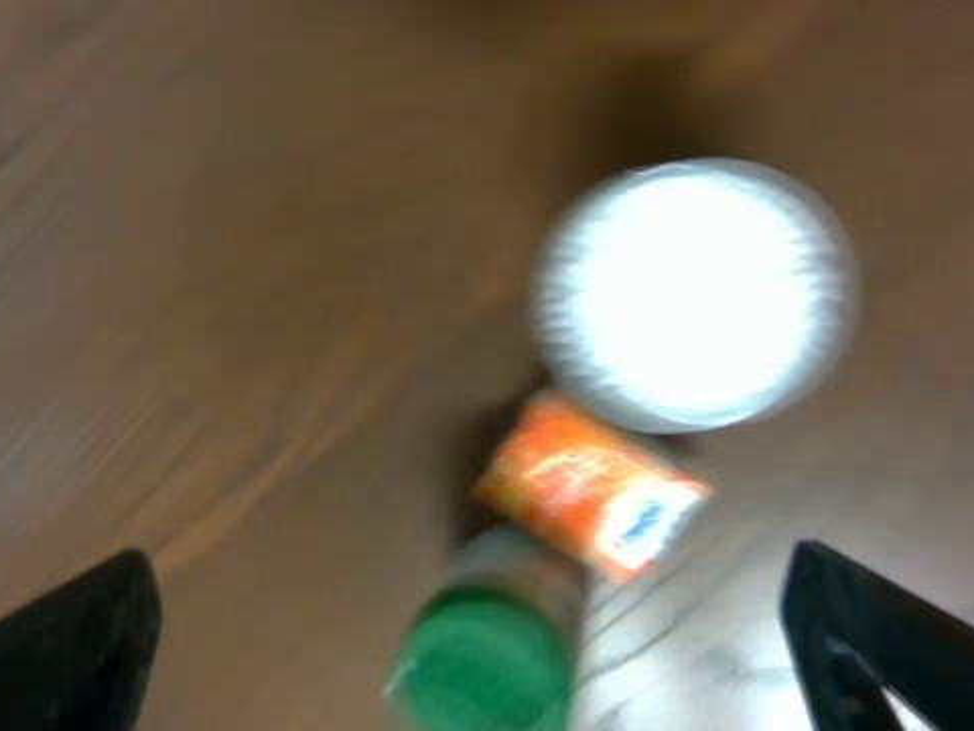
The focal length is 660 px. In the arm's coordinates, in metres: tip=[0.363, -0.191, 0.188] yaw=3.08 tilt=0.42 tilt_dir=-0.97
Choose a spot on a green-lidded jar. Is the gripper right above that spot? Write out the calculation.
Green-lidded jar: pixel (485, 671)
Going straight down, the gripper lands at: (579, 409)
Offset right in the picture ≈ -0.022 m
Offset up in the picture ≈ -0.080 m
Picture right, in the arm's axes = (cos(yaw), sin(yaw)) = (cos(3.08), sin(3.08)) = (-0.998, 0.062)
Picture up, in the arm's axes = (-sin(yaw), cos(yaw)) = (-0.062, -0.998)
Move = offset right × picture right + offset up × picture up = -0.022 × (-0.998, 0.062) + (-0.080) × (-0.062, -0.998) = (0.027, 0.078) m
Goal = tip + move = (0.363, -0.191) + (0.027, 0.078) = (0.390, -0.113) m
Length of the move = √(0.027² + 0.078²) = 0.083 m
Lined up (within 0.02 m)? 0.083 ≥ 0.02, so no
